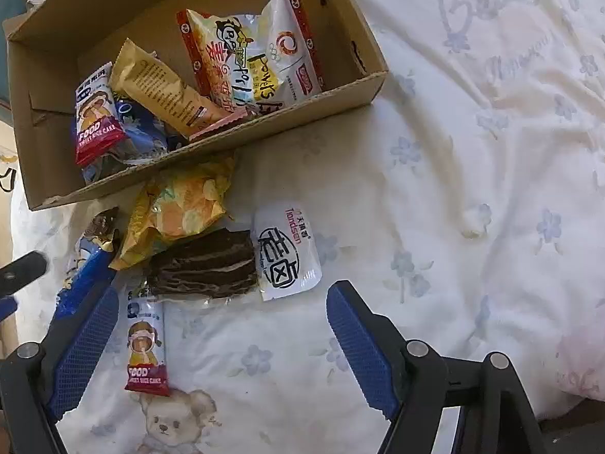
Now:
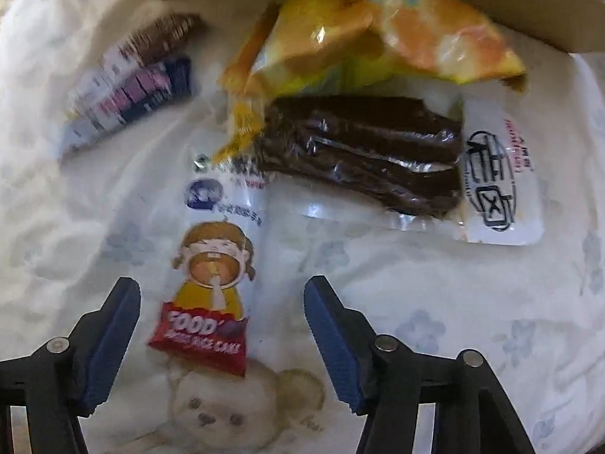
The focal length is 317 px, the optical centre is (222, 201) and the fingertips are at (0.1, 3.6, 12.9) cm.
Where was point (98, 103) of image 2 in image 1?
[79, 272]
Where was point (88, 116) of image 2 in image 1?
[75, 281]
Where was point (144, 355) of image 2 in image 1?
[129, 397]
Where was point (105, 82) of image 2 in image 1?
[79, 260]
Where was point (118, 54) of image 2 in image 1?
[83, 240]
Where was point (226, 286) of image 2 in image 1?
[147, 351]
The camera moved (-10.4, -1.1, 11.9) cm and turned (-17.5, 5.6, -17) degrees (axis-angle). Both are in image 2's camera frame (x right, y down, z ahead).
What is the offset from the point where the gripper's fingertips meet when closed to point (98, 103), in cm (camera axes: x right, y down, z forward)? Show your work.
Same point in image 1: (79, 272)
Lens distortion: too large to triangulate
Depth ≈ 15.0 cm
Right of the camera ≈ -6.4 cm
Down from the camera ≈ -5.1 cm
Offset = (right, down, depth) − fingertips = (-6.4, -5.1, 15.0) − (0.1, 3.6, 12.9) = (-6.5, -8.7, 2.1) cm
Between the fingers? no
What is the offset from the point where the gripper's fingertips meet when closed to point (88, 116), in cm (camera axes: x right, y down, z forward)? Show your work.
Same point in image 1: (75, 281)
Lens distortion: too large to triangulate
Depth ≈ 15.1 cm
Right of the camera ≈ -7.0 cm
Down from the camera ≈ -4.4 cm
Offset = (right, down, depth) − fingertips = (-7.0, -4.4, 15.1) − (0.1, 3.6, 12.9) = (-7.1, -8.0, 2.2) cm
Between the fingers? no
